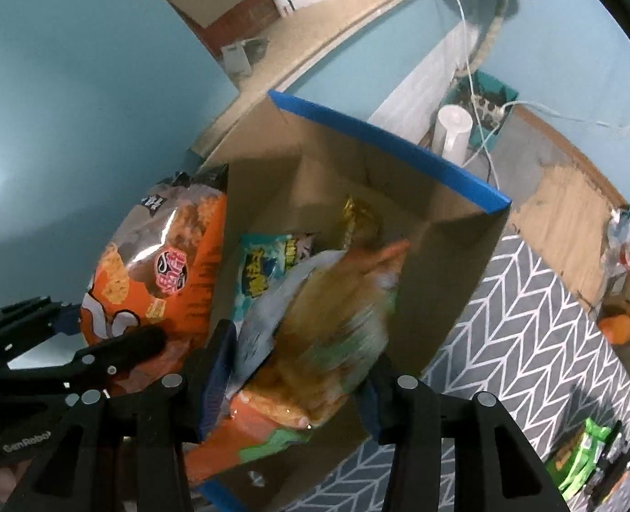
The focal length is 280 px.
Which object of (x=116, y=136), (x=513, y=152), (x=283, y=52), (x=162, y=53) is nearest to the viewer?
(x=162, y=53)

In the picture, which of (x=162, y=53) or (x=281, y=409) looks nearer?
(x=281, y=409)

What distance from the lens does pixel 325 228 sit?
28.9cm

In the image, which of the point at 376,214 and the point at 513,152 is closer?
the point at 376,214

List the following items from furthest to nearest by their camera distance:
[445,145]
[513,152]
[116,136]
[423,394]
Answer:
[513,152], [445,145], [116,136], [423,394]

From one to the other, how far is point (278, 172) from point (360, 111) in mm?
400

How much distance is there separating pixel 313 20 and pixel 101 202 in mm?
440

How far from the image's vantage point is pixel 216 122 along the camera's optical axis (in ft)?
1.09

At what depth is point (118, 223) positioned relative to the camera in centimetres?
31.8

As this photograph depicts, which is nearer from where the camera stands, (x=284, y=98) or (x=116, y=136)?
(x=284, y=98)

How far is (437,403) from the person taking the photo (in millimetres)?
67

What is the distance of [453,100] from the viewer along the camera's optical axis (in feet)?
3.00

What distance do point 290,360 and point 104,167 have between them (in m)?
0.33

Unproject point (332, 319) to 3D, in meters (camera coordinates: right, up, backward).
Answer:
(0.005, -0.019, -0.081)

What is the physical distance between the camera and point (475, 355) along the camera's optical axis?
0.22 metres

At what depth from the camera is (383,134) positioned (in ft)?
0.59

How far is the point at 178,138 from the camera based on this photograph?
1.027 feet

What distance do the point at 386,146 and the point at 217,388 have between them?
0.617 ft

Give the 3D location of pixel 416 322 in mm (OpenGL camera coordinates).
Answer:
(94, -60, -239)

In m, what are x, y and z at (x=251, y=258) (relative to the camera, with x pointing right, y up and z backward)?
(-0.067, -0.002, -0.288)

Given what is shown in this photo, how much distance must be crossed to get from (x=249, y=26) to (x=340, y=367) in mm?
526

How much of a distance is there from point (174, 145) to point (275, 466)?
1.324ft

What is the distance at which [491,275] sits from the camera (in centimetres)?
23.6
